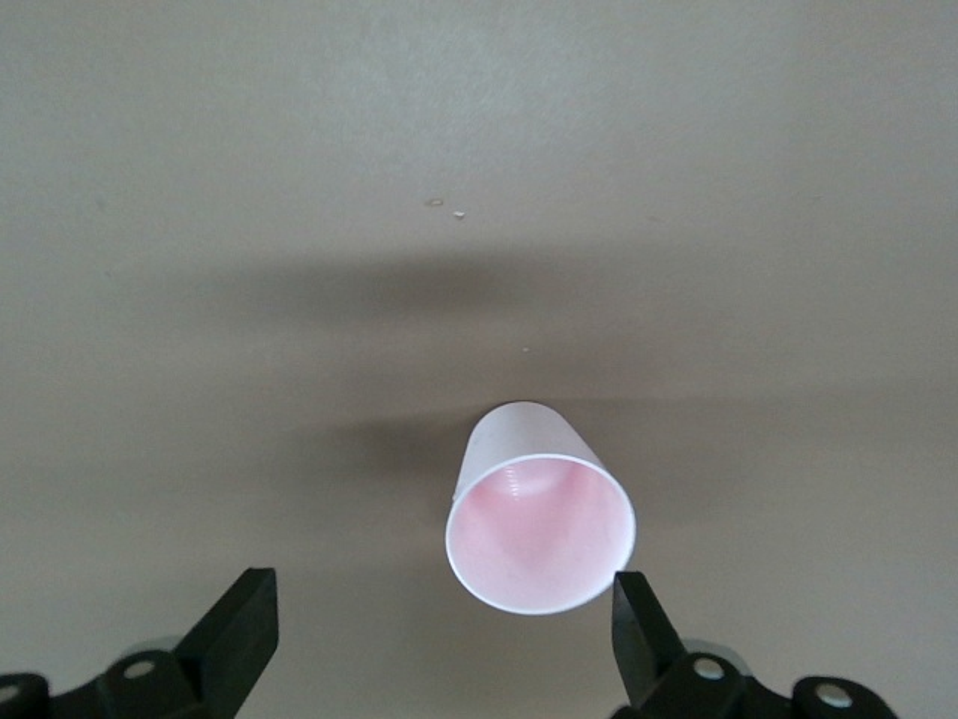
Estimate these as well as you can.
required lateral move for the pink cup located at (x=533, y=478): right
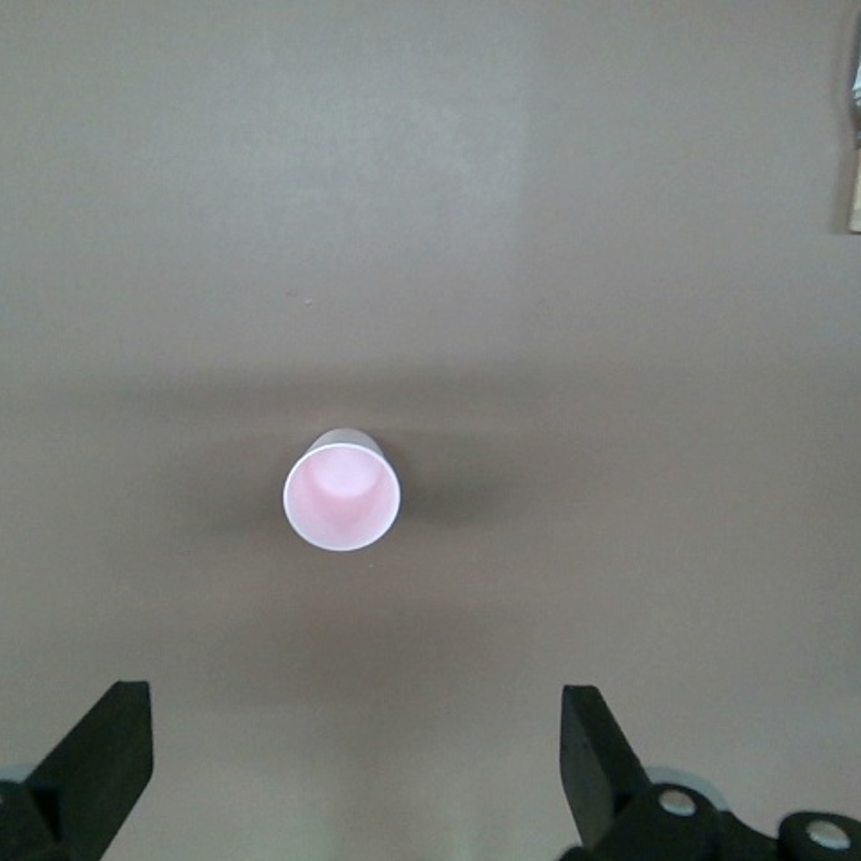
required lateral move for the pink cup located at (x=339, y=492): left
